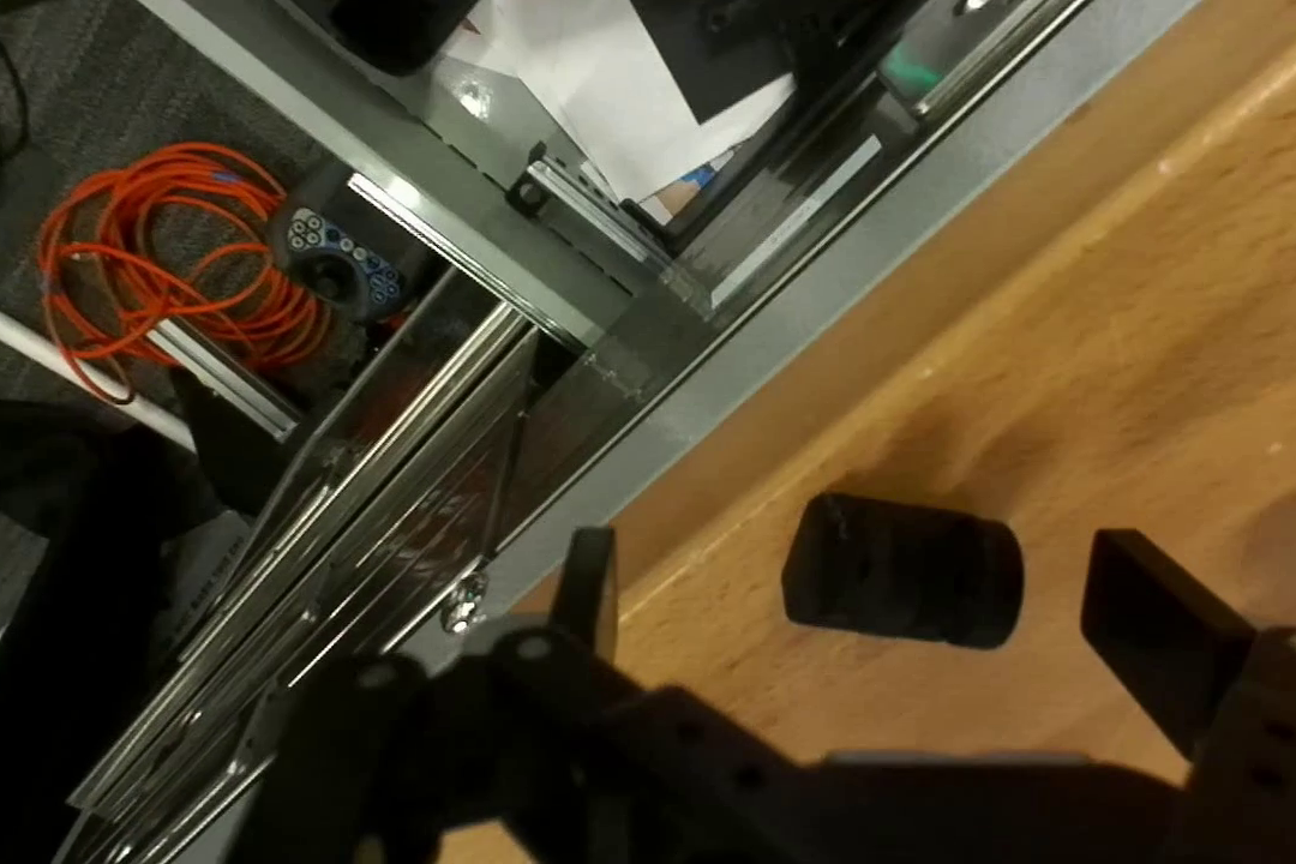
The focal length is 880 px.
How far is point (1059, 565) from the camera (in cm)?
19.8
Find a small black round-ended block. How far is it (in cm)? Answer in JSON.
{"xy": [901, 571], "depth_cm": 17.0}
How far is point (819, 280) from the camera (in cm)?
22.4
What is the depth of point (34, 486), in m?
1.302
